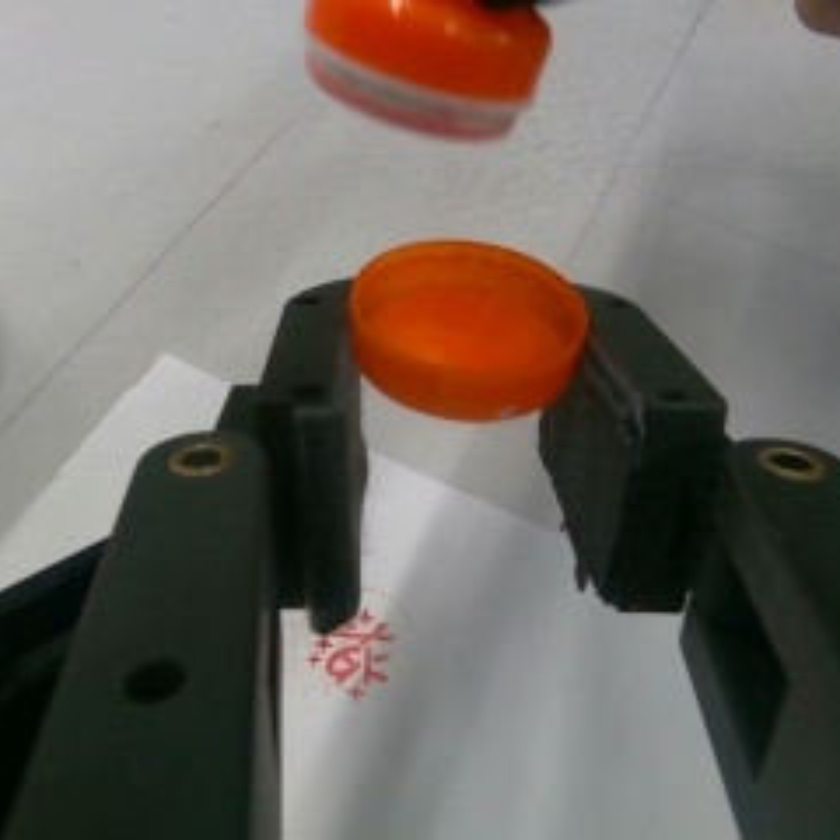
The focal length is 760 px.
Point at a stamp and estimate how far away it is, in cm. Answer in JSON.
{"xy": [425, 57], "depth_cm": 7.4}
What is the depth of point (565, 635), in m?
0.15
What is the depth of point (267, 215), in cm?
20.4
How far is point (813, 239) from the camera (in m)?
0.22
